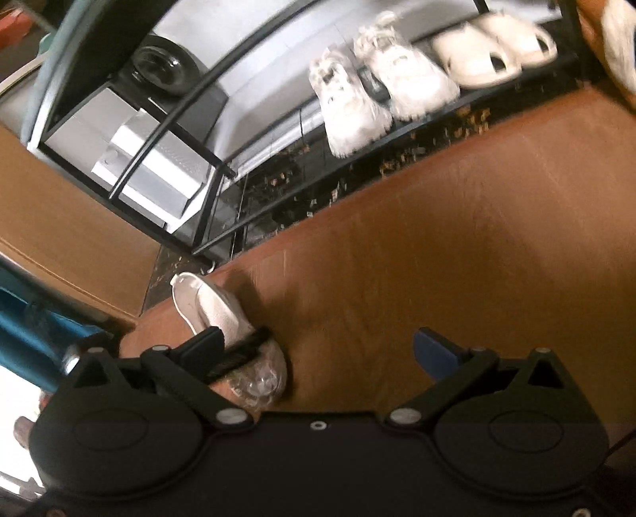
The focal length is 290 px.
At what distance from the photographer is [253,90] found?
4.134 ft

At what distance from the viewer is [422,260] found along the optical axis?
311 mm

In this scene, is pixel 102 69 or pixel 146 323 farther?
pixel 146 323

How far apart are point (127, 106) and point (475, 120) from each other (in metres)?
1.302

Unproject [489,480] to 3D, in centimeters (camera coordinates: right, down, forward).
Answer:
(2.9, 3.7, 3.2)

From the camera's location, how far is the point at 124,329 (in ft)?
2.487

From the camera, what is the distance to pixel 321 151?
55.0 cm

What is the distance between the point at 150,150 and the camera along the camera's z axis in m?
0.359

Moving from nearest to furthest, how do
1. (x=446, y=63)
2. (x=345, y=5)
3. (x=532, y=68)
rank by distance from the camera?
1. (x=532, y=68)
2. (x=446, y=63)
3. (x=345, y=5)

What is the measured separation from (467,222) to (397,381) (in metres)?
0.184

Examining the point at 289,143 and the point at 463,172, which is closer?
the point at 463,172

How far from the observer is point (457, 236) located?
296 mm

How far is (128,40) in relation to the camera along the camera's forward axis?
0.353 m

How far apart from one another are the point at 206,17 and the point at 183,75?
15.40 inches

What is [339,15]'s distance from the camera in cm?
120.6

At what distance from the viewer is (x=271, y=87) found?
1081mm

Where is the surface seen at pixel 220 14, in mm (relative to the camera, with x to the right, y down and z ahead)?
(-536, -1336, 1147)

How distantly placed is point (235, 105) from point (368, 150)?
121.9cm

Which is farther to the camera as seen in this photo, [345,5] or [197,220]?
[345,5]

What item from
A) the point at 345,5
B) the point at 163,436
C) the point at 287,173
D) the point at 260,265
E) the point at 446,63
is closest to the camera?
the point at 163,436

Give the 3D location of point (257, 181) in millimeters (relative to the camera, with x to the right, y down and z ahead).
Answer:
(-138, -174, 658)

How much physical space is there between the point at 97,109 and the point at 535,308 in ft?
4.534

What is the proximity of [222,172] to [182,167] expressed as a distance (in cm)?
22.0
